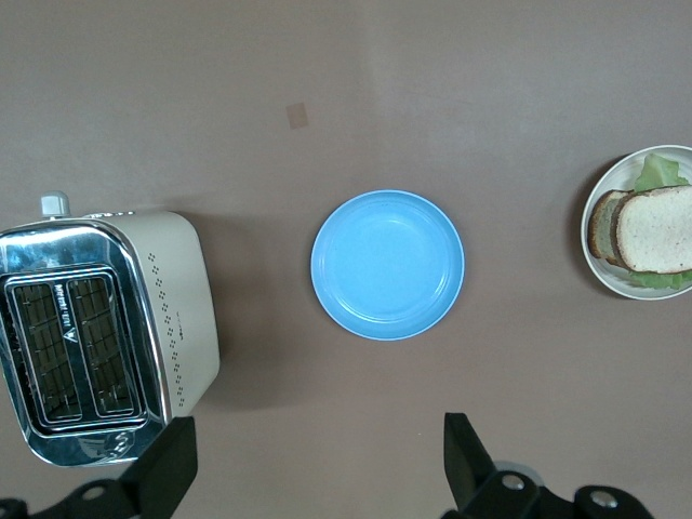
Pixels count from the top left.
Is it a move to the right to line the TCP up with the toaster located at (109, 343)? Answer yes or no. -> no
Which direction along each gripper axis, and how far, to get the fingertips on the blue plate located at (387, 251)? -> Head 0.060 meters to the right, 0.044 meters up and 0.396 meters forward.
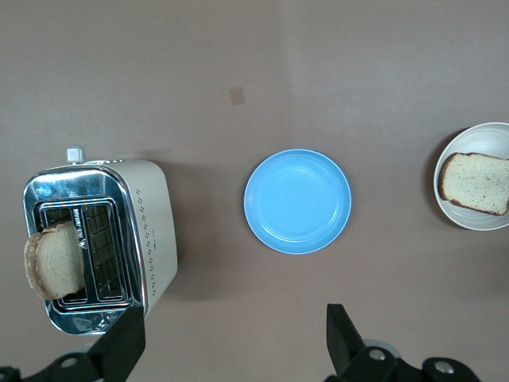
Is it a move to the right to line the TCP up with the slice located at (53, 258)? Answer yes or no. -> no
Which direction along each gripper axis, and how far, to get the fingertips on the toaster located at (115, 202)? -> Head 0.182 meters to the left, 0.029 meters up and 0.256 meters forward.
